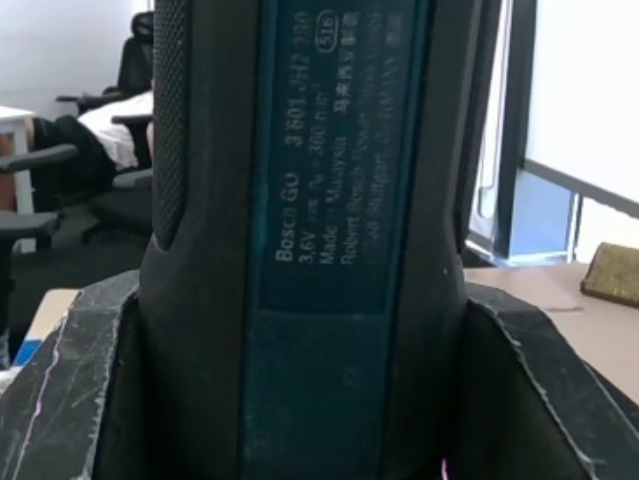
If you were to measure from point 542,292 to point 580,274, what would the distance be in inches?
2.62

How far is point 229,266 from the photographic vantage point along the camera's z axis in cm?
6.6

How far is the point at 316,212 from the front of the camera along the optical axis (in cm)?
6.4

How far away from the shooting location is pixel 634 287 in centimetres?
62.4

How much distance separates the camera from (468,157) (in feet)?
0.224

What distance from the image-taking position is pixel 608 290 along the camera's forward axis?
631mm

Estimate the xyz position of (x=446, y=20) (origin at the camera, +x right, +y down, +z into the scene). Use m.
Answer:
(0.011, -0.019, 0.062)

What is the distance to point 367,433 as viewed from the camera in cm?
7.3

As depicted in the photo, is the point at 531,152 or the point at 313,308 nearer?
the point at 313,308

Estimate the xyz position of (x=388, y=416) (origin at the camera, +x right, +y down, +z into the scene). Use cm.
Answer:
(0.7, 1.8, 7.3)

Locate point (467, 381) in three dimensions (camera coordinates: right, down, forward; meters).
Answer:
(0.016, 0.016, 0.080)

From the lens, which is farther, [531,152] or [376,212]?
[531,152]

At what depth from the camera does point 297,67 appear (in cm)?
6.0

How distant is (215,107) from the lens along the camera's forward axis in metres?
0.062

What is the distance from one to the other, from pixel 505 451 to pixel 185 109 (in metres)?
0.046

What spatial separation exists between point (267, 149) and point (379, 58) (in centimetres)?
1.3

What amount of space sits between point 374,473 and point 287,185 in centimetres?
3.3

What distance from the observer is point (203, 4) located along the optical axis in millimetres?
60

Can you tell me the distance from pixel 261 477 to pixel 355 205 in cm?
3.1

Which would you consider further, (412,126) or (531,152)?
(531,152)
